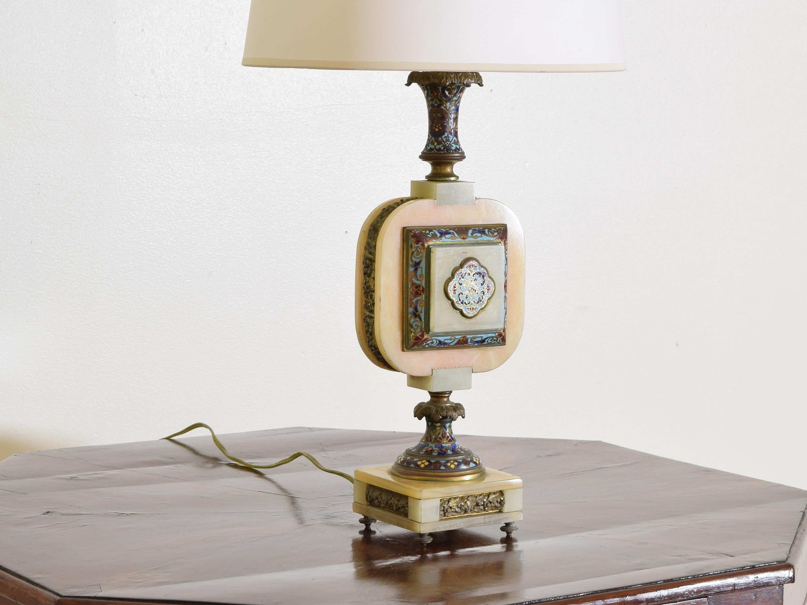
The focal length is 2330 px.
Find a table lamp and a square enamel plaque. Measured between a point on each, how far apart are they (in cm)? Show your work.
Table lamp: pixel (436, 12), depth ≈ 205.7 cm
Square enamel plaque: pixel (454, 286), depth ≈ 215.1 cm
Gap across the image ≈ 25.1 cm
Depth gap = 215.1 - 205.7 = 9.4 cm
Total distance = √(gap across the image² + depth gap²) = √(25.1² + 9.4²) = 26.8 cm
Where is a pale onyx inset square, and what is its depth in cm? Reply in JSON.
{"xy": [441, 276], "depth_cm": 214.5}
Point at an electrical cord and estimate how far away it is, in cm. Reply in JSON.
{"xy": [256, 465], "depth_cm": 242.2}
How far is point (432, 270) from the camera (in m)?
2.140
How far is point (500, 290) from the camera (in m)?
2.180
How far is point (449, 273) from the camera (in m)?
2.149
